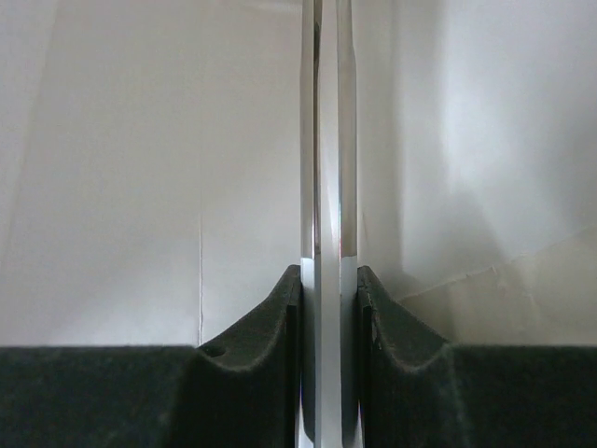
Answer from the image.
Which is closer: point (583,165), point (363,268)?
Point (583,165).
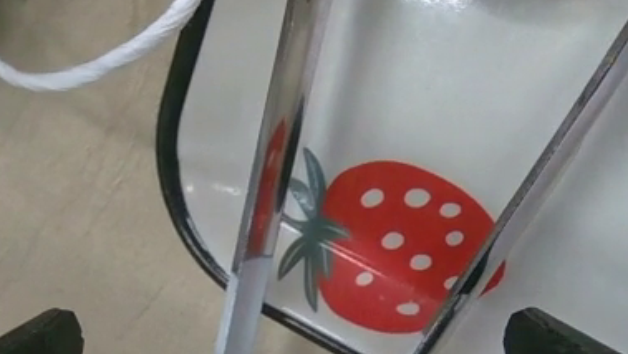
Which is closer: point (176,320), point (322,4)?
Point (322,4).
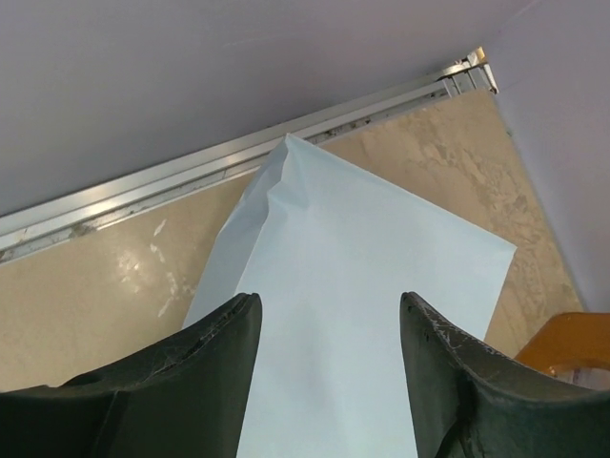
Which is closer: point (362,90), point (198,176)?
Point (198,176).
